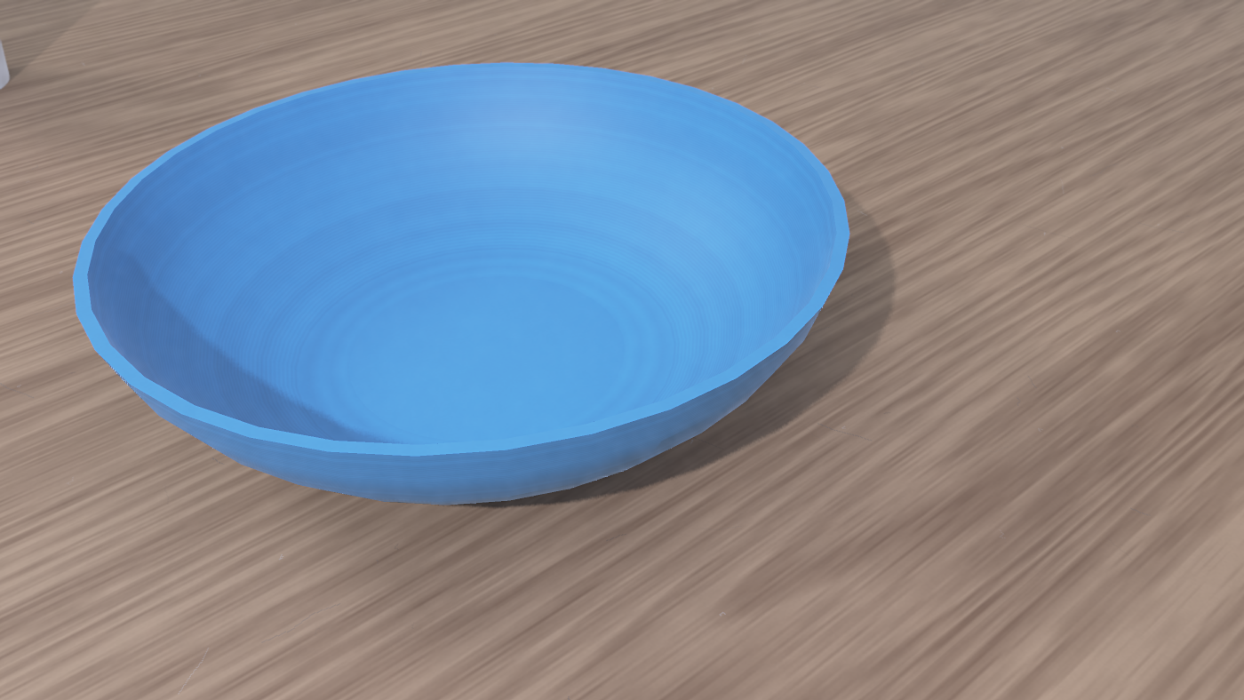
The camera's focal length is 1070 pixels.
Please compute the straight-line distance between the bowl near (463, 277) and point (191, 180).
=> 0.078 m
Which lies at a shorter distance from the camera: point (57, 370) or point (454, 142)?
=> point (57, 370)
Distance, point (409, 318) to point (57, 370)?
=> 0.095 m
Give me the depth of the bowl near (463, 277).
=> 0.316 m
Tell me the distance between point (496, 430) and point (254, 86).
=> 0.253 m
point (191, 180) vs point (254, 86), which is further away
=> point (254, 86)
